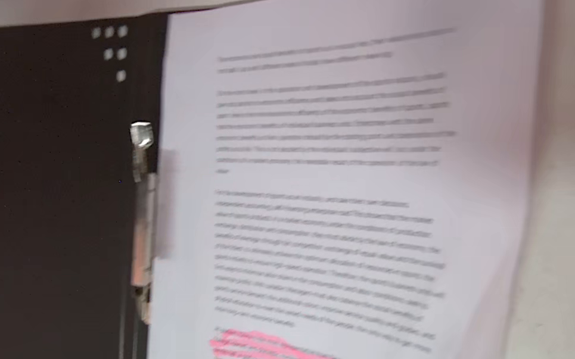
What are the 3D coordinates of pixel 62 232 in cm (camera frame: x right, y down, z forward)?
(-18.6, 4.3, 35.6)

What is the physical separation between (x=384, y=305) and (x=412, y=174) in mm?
66

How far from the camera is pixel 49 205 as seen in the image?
0.37m

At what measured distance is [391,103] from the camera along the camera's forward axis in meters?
0.20

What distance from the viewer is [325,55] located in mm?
225

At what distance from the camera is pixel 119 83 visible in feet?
1.04

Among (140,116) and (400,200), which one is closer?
(400,200)

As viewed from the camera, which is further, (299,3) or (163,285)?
(163,285)

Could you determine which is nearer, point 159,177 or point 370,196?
point 370,196

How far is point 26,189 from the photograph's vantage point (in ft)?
1.26

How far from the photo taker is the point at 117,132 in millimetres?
318

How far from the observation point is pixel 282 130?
0.24 meters

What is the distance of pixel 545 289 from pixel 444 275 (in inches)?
1.75

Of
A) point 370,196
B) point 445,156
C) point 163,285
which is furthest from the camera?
point 163,285

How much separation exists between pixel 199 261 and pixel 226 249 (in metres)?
0.03

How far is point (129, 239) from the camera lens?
12.30 inches

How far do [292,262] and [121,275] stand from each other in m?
0.15

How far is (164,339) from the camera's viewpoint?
291 mm

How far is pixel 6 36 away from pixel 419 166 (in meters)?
0.39

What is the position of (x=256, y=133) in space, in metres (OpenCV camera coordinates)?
(-0.018, -0.025, 0.250)

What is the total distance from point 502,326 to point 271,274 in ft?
0.43

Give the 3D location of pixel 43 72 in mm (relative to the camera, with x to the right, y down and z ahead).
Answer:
(-201, -82, 367)

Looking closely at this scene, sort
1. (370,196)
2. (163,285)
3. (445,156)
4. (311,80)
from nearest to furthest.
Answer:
(445,156) → (370,196) → (311,80) → (163,285)
